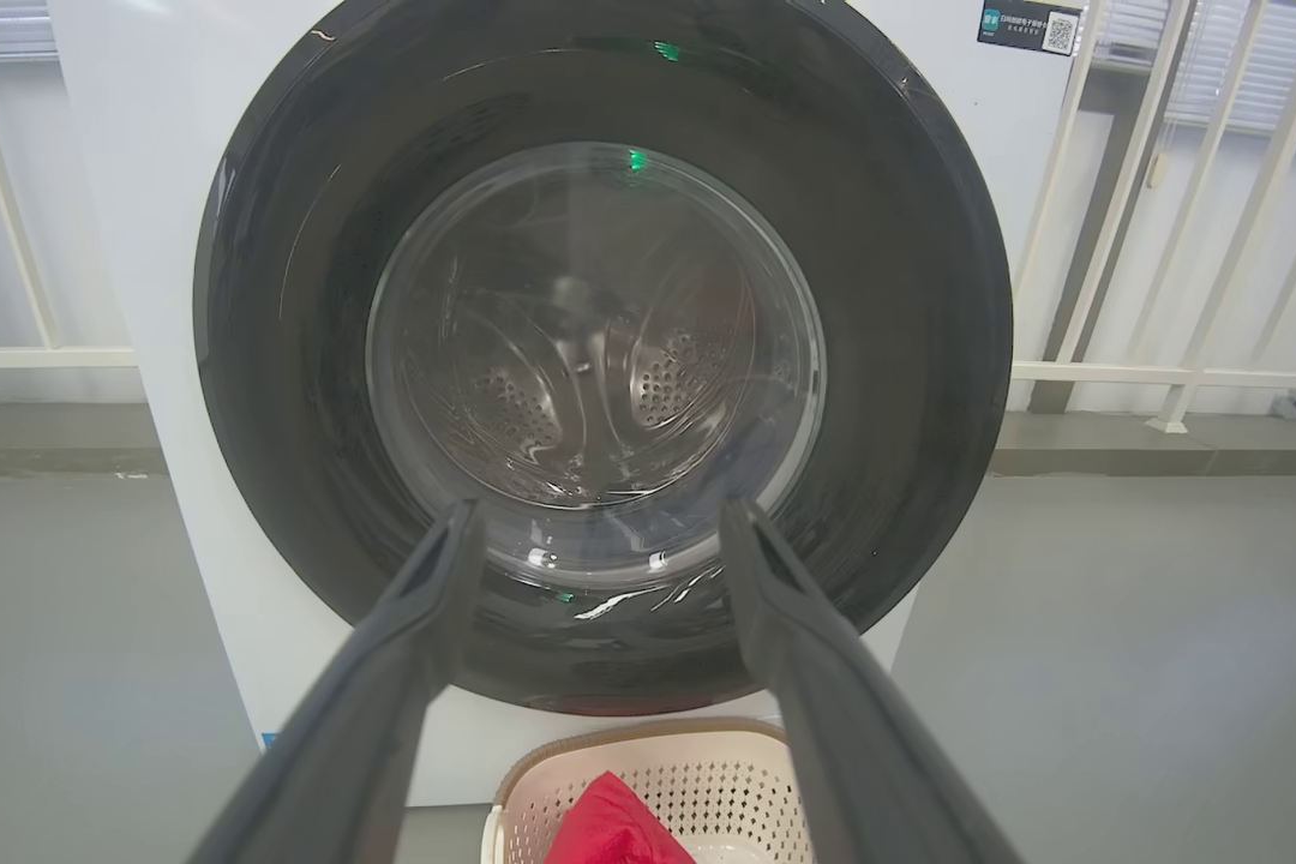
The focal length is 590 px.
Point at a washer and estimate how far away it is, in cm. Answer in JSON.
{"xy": [556, 253], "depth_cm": 40.0}
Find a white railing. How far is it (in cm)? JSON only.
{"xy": [49, 355], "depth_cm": 124.4}
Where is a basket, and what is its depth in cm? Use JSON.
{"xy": [705, 769], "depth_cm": 56.7}
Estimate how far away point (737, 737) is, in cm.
55.7
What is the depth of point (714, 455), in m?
0.48
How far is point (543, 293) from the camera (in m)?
0.42
